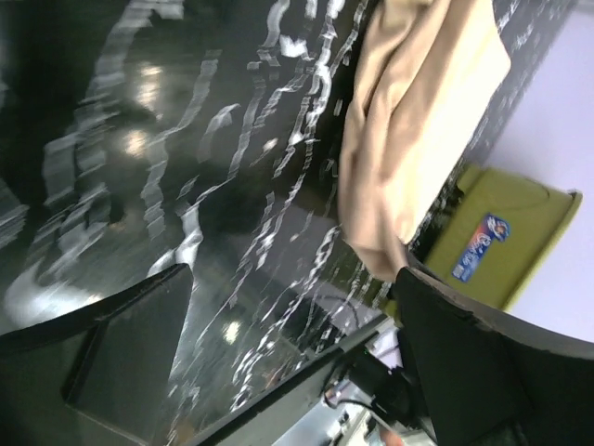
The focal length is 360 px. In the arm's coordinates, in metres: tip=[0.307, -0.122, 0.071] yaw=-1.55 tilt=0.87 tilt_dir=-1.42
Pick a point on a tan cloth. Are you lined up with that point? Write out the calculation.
Tan cloth: at (433, 62)
Going straight down, the gripper lands at: (201, 209)
Gap right in the picture ~ 0.145 m
Gap up in the picture ~ 0.042 m
Picture right, in the arm's axes = (cos(yaw), sin(yaw)) = (cos(-1.55), sin(-1.55)) = (0.021, -1.000)
Picture up, in the arm's axes = (-sin(yaw), cos(yaw)) = (1.000, 0.021)
Move = gap right * picture right + gap up * picture up = 0.145 * (0.021, -1.000) + 0.042 * (1.000, 0.021) = (0.045, -0.144) m
Goal = tip + move = (0.307, -0.122) + (0.045, -0.144) = (0.352, -0.266) m
Length of the move = sqrt(0.045**2 + (-0.144)**2) = 0.151 m
Lined up (within 0.02 m)? 0.151 >= 0.02, so no
